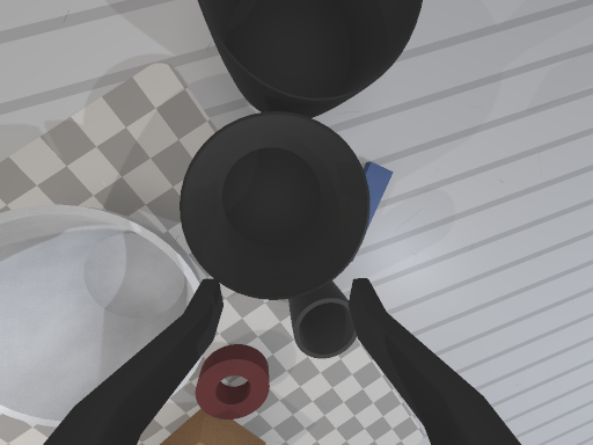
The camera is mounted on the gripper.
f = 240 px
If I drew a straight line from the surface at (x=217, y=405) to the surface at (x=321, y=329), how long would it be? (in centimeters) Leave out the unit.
12.6
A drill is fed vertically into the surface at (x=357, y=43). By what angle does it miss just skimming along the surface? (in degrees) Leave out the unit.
6
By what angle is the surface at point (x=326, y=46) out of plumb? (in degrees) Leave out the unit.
90
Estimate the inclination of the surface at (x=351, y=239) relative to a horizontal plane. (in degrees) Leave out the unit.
85
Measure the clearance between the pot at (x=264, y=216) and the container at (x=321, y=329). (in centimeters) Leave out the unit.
1.7
